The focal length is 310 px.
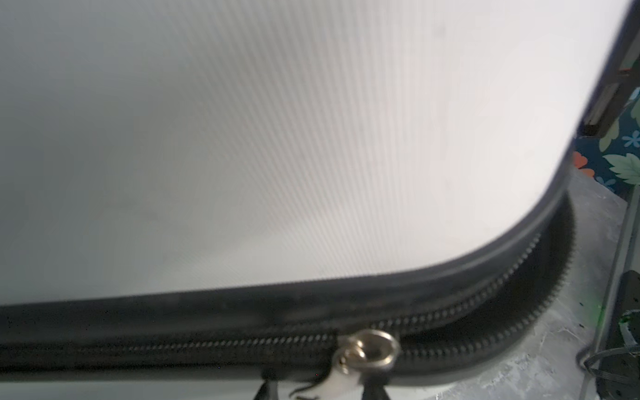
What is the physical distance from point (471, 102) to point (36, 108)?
6.2 cm

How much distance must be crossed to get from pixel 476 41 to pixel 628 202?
730mm

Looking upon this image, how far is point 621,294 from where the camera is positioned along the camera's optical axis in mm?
417

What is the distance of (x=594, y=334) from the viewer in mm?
381

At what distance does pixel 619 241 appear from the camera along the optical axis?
19.04 inches

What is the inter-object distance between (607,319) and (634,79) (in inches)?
14.69

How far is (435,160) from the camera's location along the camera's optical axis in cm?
4.8

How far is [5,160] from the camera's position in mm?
50

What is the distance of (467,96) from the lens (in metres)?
0.04

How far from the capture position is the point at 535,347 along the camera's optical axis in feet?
1.16

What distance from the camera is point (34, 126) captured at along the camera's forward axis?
0.05m

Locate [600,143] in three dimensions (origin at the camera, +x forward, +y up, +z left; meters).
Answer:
(0.566, 0.095, -0.513)

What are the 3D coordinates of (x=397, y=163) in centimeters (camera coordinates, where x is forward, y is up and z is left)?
(4.8, 0.5, -1.2)

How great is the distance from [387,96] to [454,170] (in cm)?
1.6

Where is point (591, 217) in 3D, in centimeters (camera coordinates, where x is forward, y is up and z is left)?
(50.4, -2.7, -44.7)

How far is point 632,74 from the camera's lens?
0.543 ft

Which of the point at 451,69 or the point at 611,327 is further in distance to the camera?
the point at 611,327

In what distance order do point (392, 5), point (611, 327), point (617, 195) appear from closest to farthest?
1. point (392, 5)
2. point (611, 327)
3. point (617, 195)

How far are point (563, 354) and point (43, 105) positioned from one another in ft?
1.60

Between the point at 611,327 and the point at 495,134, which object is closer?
the point at 495,134

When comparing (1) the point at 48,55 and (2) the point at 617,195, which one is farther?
(2) the point at 617,195

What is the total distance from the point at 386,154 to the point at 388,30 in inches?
0.61

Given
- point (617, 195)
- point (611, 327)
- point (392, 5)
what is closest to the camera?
point (392, 5)
